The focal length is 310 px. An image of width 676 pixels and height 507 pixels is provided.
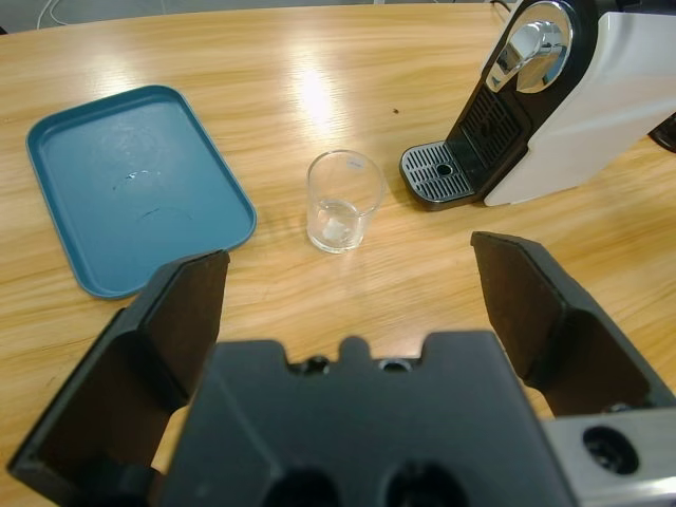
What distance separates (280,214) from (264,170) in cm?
6.3

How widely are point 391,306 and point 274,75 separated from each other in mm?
352

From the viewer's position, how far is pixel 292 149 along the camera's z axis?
385mm

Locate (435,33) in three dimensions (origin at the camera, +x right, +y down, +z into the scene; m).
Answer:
(0.153, -0.405, 0.524)

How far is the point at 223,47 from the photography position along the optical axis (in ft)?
1.417

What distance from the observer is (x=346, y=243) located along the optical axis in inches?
12.90

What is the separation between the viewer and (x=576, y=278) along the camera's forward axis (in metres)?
0.380

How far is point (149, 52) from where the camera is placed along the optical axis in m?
0.407

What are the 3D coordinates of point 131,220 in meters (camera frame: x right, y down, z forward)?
(-0.217, -0.055, 0.318)

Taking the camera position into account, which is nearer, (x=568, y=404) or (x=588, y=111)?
(x=568, y=404)

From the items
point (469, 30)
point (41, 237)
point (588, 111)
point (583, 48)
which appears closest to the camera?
point (583, 48)

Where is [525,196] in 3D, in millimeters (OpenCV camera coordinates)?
(231, -98, 401)

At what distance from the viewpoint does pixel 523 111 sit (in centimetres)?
28.4

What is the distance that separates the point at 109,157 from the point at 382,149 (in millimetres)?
316

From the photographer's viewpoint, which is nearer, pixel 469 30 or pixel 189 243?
pixel 189 243

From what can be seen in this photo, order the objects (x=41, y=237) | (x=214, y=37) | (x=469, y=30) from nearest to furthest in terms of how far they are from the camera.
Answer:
(x=41, y=237) < (x=214, y=37) < (x=469, y=30)

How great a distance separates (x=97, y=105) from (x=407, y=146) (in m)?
0.372

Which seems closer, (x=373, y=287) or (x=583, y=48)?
(x=583, y=48)

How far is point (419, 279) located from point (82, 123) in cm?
41.8

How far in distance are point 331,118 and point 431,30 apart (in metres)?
0.287

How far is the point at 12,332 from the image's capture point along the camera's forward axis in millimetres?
263

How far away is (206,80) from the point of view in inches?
15.91

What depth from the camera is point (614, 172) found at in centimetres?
46.6
